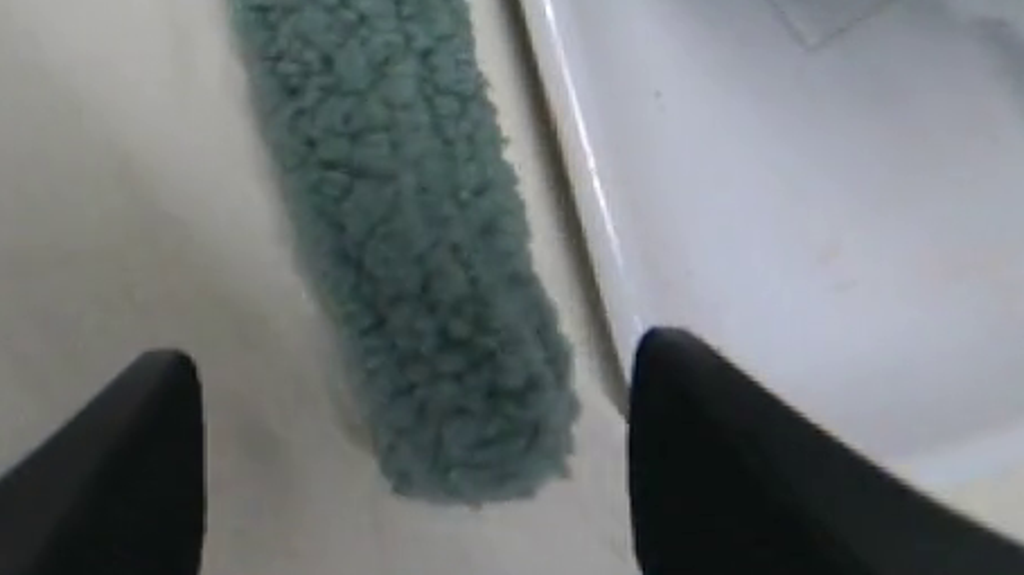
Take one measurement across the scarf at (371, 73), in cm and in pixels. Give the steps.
True span ≈ 3.3 cm
Endpoints: (252, 102), (478, 48)
Span in the image = √((478 − 252)² + (102 − 48)²) = 232 px
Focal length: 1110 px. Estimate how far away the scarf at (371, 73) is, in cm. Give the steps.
Distance = focal length × true span ÷ span in the image = 1110 × 3.3 ÷ 232 = 15.8 cm
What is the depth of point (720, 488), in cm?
9.2
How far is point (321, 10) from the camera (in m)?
0.15
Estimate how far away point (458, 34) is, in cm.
15.5
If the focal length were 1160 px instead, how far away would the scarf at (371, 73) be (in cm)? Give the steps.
Distance = focal length × true span ÷ span in the image = 1160 × 3.3 ÷ 232 = 16.5 cm
